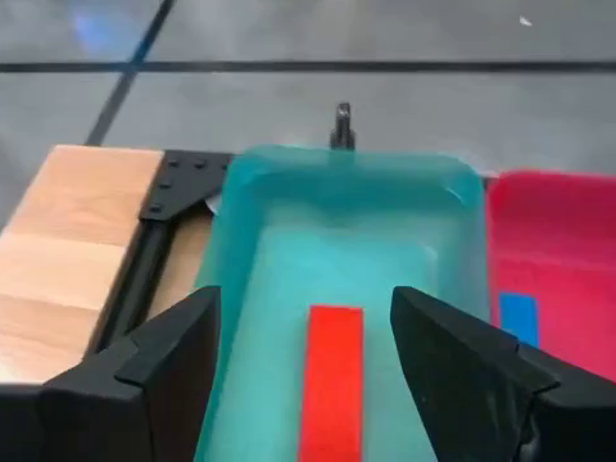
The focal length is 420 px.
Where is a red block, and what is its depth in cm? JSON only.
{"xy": [334, 377], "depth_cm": 20.8}
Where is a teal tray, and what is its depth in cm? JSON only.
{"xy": [266, 244], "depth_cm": 27.3}
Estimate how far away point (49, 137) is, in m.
1.56
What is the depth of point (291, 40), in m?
1.65
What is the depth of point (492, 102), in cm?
132.4
